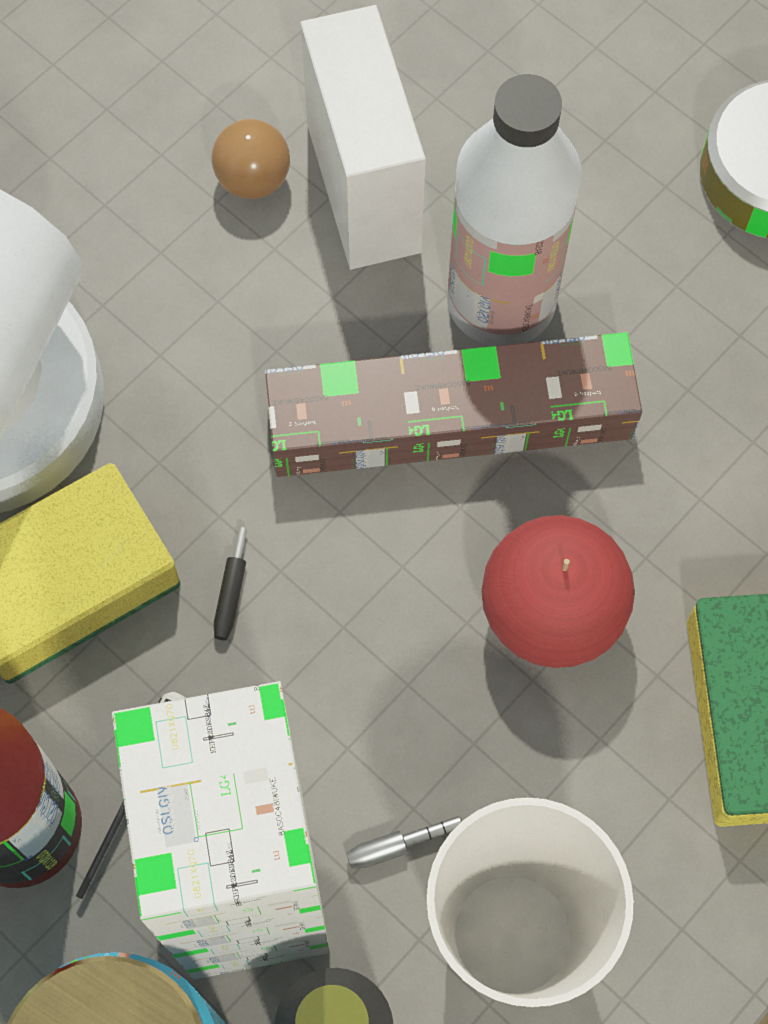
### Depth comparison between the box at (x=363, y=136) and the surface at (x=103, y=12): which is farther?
Farther: the surface at (x=103, y=12)

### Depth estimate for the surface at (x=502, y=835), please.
Roughly 0.783m.

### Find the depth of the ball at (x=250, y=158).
About 0.943m from the camera.

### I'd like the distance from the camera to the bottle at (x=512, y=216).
Looks like 0.825m.

